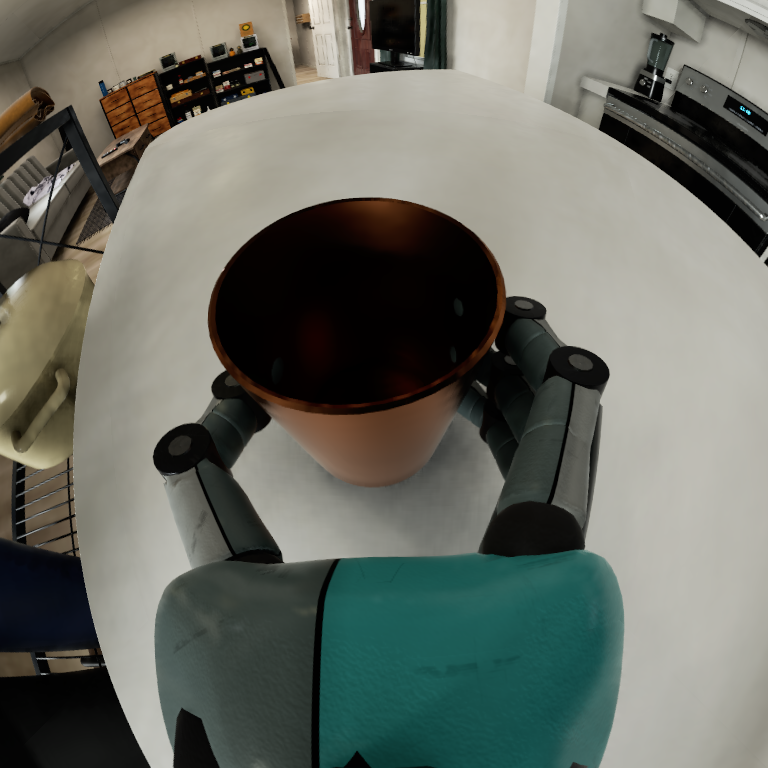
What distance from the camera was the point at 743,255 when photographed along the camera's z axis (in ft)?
0.77

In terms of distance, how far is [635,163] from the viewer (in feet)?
1.06

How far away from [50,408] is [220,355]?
331mm

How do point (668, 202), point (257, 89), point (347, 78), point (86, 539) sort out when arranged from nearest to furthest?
point (86, 539), point (668, 202), point (347, 78), point (257, 89)

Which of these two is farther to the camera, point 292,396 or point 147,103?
point 147,103

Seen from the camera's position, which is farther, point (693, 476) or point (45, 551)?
point (45, 551)

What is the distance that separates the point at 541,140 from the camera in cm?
32.6

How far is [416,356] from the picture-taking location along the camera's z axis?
14.8 centimetres

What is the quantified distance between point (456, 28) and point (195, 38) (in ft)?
11.53

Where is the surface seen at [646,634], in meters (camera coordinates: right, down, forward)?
(0.116, 0.111, 0.095)

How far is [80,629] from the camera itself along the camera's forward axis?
15.1 cm

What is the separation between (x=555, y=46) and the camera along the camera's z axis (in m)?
0.70

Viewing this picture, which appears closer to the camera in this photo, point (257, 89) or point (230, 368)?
point (230, 368)

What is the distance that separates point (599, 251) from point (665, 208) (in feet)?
0.60

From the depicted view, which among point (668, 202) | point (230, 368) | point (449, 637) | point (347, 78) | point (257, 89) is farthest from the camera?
point (257, 89)

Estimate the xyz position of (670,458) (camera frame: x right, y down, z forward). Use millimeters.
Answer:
(148, 38, 135)

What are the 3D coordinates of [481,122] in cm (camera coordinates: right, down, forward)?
(12.6, -33.7, 35.0)

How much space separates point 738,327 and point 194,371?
0.40m

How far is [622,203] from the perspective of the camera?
0.836ft

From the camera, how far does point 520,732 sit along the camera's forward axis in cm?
1.9

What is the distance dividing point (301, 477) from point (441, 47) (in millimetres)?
3402

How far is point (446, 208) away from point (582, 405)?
221mm

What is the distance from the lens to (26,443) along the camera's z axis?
0.688ft
